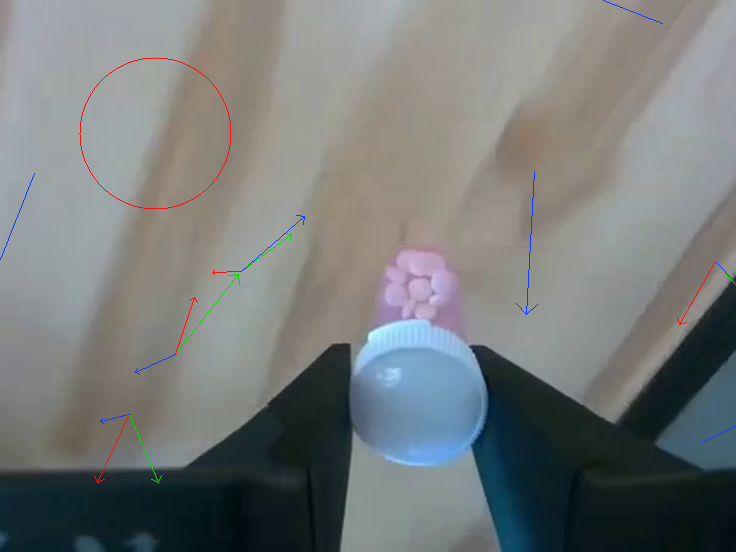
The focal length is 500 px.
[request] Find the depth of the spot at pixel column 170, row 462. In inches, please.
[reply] 7.6 inches
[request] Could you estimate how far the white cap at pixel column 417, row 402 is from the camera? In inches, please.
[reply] 3.5 inches
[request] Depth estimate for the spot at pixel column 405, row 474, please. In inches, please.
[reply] 8.2 inches
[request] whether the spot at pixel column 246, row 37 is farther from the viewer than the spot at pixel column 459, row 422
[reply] Yes
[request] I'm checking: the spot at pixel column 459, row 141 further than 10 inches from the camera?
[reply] No
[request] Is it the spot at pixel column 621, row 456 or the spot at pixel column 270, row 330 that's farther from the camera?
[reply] The spot at pixel column 270, row 330
